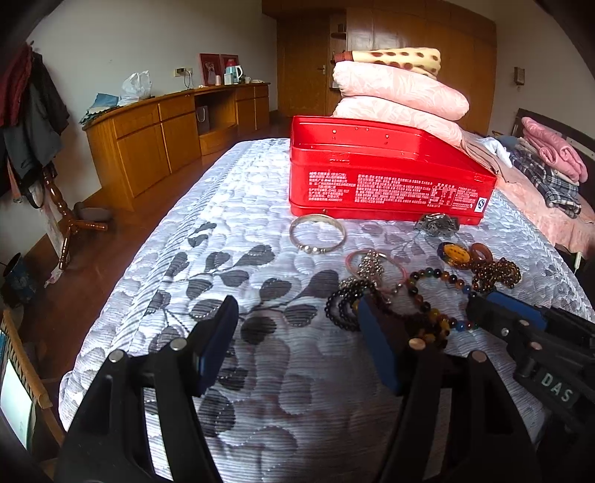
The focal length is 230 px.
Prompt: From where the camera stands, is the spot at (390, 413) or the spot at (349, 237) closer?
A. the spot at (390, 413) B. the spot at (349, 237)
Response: A

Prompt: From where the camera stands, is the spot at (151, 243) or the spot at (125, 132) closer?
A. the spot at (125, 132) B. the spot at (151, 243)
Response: B

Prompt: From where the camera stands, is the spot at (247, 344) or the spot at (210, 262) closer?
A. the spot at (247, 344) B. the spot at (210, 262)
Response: A

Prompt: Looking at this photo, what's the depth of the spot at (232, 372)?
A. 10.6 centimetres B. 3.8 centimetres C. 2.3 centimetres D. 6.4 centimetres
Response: A

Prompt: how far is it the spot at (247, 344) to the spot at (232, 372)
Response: 2.0 centimetres.

